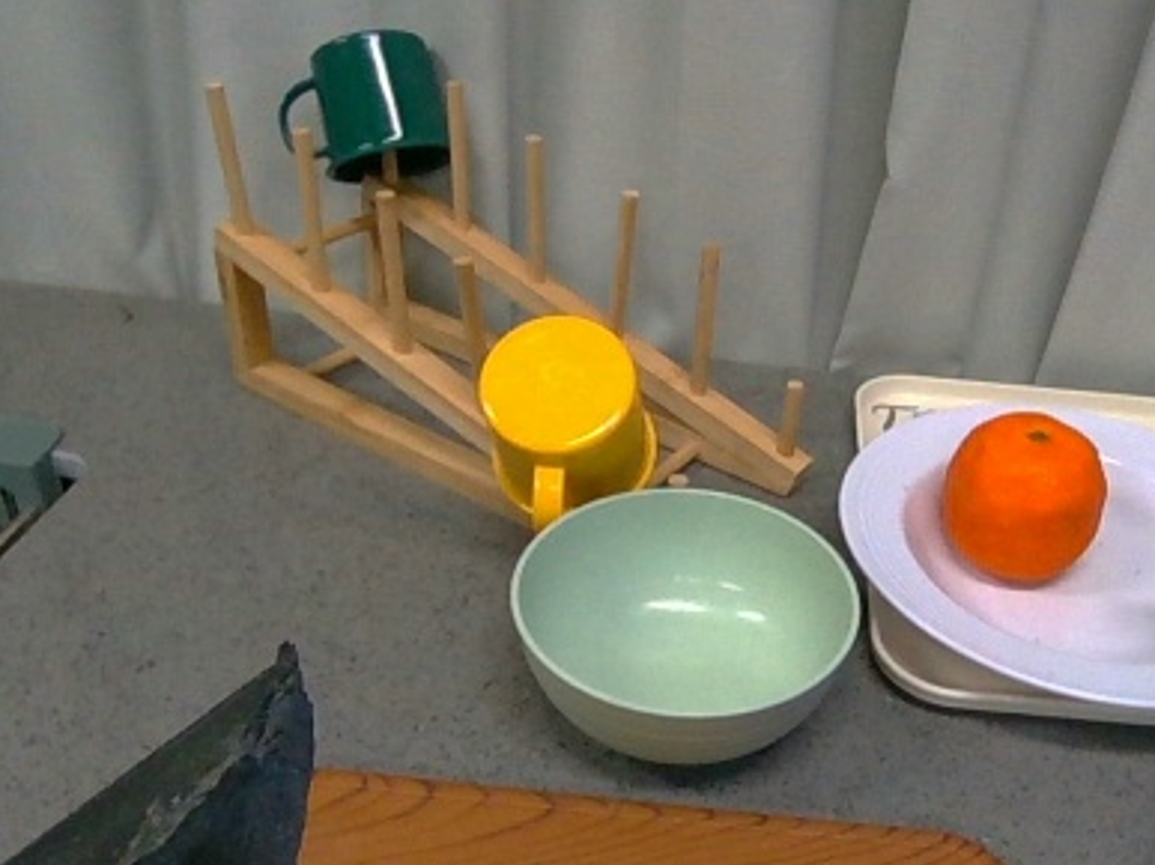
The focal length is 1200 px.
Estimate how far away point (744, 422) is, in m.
0.653
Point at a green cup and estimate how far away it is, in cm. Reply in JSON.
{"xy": [377, 93], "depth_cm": 66.6}
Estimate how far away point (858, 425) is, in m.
0.693
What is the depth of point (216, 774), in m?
0.082
